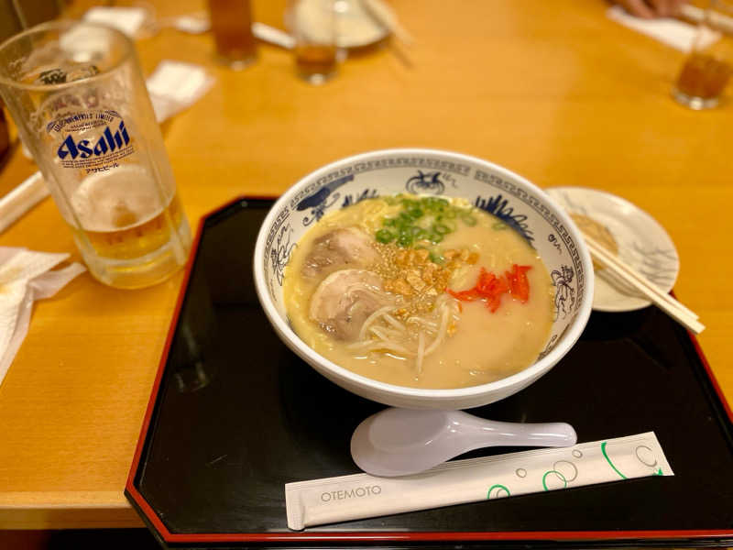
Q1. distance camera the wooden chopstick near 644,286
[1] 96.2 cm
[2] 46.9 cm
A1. [2] 46.9 cm

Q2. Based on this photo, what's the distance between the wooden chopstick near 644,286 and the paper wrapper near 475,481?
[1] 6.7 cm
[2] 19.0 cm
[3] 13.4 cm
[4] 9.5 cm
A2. [2] 19.0 cm

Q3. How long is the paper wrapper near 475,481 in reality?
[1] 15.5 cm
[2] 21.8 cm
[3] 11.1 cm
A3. [2] 21.8 cm

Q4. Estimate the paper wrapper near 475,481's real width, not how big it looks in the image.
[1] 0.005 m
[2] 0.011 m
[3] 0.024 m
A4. [3] 0.024 m

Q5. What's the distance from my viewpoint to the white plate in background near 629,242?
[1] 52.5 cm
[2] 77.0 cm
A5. [1] 52.5 cm

